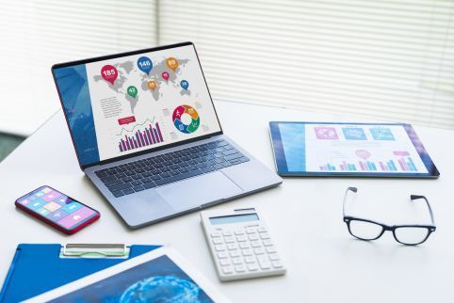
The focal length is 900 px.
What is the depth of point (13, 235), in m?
1.320
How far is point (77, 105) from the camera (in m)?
1.467
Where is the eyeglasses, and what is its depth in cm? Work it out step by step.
Pixel: (380, 228)
Edges: (344, 220), (434, 231)
Size in pixels = sqrt((434 - 344)^2 + (231 - 220)^2) = 91 px
Physical size ≈ 13.9 cm
Distance from the camera = focal length * physical size / size in pixels = 900 * 13.9 / 91 = 137.5 cm
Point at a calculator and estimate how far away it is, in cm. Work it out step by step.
Pixel: (241, 244)
Edges: (204, 211), (275, 275)
Size in pixels = sqrt((275 - 204)^2 + (275 - 211)^2) = 96 px
Physical size ≈ 13.9 cm
Distance from the camera = focal length * physical size / size in pixels = 900 * 13.9 / 96 = 130.3 cm
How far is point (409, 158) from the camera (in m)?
1.563
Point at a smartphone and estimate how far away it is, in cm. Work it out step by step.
Pixel: (57, 209)
Edges: (19, 198), (95, 220)
Size in pixels = sqrt((95 - 19)^2 + (220 - 198)^2) = 79 px
Physical size ≈ 12.1 cm
Distance from the camera = focal length * physical size / size in pixels = 900 * 12.1 / 79 = 137.8 cm
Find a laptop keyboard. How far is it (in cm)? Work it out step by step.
Pixel: (170, 167)
Edges: (104, 183), (239, 151)
Size in pixels = sqrt((239 - 104)^2 + (183 - 151)^2) = 139 px
Physical size ≈ 23.0 cm
Distance from the camera = focal length * physical size / size in pixels = 900 * 23.0 / 139 = 148.9 cm
